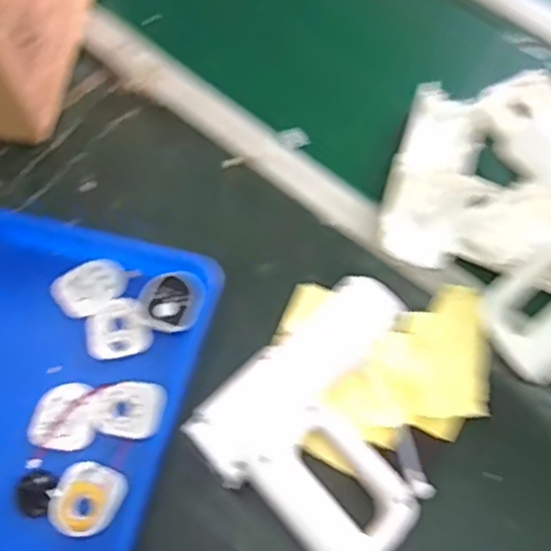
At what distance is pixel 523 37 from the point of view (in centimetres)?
116.5

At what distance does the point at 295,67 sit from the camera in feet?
3.80

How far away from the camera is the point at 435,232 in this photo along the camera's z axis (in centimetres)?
65.2

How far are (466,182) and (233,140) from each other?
24.9 centimetres

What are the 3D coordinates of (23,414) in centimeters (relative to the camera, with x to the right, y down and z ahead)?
(-23.0, 12.8, 61.4)

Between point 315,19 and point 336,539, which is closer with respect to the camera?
point 336,539

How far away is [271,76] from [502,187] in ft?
1.97

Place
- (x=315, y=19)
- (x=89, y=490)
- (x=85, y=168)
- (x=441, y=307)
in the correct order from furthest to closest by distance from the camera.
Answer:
(x=315, y=19)
(x=85, y=168)
(x=441, y=307)
(x=89, y=490)

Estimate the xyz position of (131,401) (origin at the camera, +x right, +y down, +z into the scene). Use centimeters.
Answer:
(-13.0, 11.5, 60.6)

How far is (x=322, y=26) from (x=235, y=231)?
1.974ft

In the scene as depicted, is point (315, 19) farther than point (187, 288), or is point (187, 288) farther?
point (315, 19)

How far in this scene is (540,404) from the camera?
0.59m

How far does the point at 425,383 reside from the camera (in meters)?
0.60

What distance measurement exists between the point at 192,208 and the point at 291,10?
578mm

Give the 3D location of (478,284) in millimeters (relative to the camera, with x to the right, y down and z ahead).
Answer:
(193, 10, 630)

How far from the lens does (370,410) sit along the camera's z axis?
580 mm

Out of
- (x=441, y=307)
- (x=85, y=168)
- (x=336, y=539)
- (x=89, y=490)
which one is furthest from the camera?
(x=85, y=168)

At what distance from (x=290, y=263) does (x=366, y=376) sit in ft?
0.48

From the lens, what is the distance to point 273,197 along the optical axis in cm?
69.5

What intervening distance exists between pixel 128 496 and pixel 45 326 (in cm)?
19.0

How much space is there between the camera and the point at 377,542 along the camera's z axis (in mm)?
502

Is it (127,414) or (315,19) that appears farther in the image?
(315,19)

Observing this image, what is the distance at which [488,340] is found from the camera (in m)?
0.61
